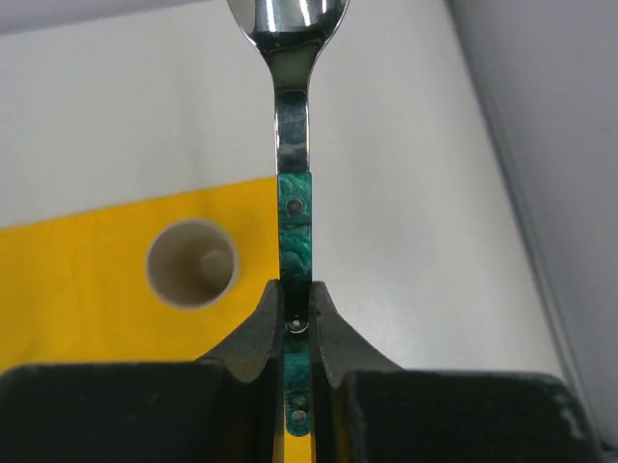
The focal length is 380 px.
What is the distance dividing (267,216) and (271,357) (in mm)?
427

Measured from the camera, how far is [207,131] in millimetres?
516

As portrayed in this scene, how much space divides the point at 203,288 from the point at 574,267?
463 millimetres

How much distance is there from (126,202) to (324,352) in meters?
0.483

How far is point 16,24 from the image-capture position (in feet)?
1.687

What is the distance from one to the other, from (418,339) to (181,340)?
29.9cm

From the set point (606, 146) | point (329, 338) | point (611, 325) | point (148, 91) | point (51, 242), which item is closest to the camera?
point (329, 338)

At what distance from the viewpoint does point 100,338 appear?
0.460 m

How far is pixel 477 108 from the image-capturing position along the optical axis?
1.798 ft

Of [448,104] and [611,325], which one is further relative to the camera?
[448,104]

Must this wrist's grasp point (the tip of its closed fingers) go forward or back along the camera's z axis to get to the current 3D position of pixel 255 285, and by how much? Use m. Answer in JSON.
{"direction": "forward", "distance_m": 0.333}

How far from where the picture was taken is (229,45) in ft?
1.773

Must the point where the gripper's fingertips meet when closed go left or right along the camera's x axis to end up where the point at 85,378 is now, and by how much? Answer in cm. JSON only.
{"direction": "left", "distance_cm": 1.6}

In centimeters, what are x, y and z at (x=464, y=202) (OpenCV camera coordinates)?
(21.5, -4.5, 52.1)

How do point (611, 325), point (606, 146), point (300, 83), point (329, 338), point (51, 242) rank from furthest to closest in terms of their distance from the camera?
point (51, 242) > point (611, 325) > point (606, 146) > point (300, 83) > point (329, 338)

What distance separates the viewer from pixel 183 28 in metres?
0.541

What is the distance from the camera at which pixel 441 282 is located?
499 millimetres

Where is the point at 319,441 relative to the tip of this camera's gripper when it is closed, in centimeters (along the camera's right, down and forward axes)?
(0.5, 1.3, -8.9)

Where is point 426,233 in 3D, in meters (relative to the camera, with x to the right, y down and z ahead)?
(0.158, -0.001, 0.509)

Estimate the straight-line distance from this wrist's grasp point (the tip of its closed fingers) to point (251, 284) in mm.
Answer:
342

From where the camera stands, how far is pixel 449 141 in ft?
1.754

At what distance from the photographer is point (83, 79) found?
0.518 metres

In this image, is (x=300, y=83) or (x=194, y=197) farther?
(x=194, y=197)

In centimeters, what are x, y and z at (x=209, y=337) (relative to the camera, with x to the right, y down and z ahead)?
(-12.4, 12.7, 46.8)

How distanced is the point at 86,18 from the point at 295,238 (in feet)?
1.955

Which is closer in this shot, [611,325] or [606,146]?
[606,146]

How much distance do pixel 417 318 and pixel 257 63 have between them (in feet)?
1.368
